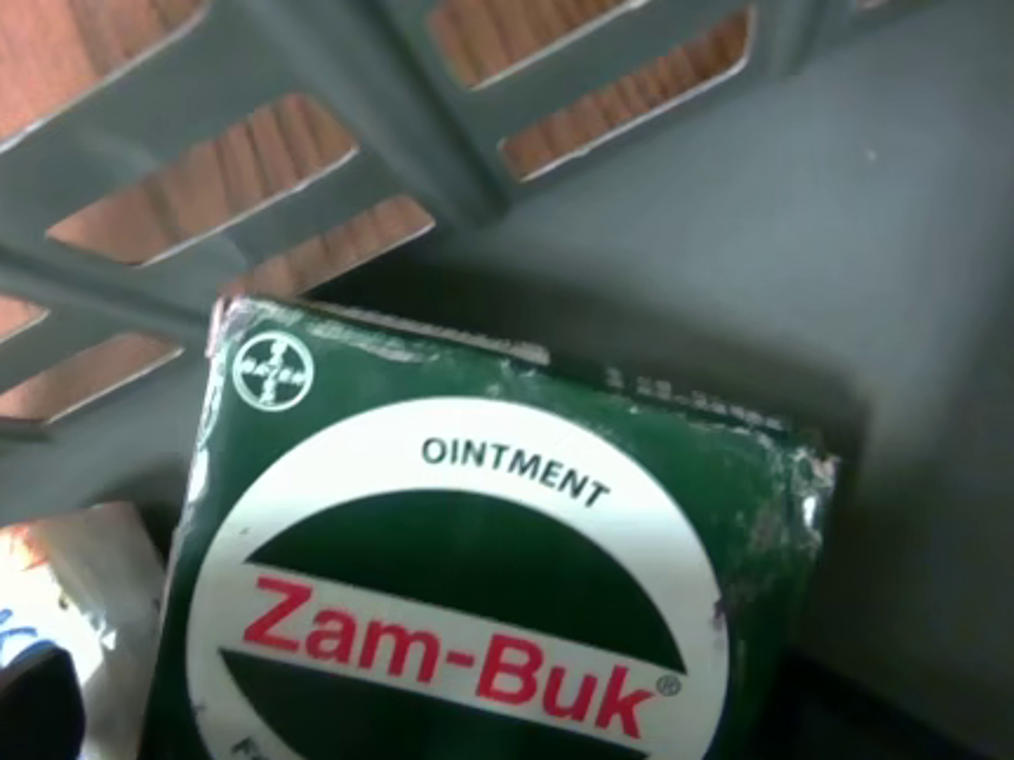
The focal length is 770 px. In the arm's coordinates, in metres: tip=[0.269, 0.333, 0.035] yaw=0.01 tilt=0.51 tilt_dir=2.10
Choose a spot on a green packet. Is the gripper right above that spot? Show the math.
Green packet: at (502, 537)
Where the gripper would land: (403, 694)
Error right in the picture ≈ 0.014 m
Error up in the picture ≈ 0.023 m
Picture right, in the arm's axes = (cos(yaw), sin(yaw)) = (cos(0.01), sin(0.01)) = (1.000, 0.010)
Picture up, in the arm's axes = (-sin(yaw), cos(yaw)) = (-0.010, 1.000)
Move = error right × picture right + error up × picture up = 0.014 × (1.000, 0.010) + 0.023 × (-0.010, 1.000) = (0.014, 0.023) m
New position = tip + move = (0.269, 0.333) + (0.014, 0.023) = (0.283, 0.356) m
Length of the move = √(0.014² + 0.023²) = 0.027 m
Lined up (within 0.02 m)? 0.027 ≥ 0.02, so no
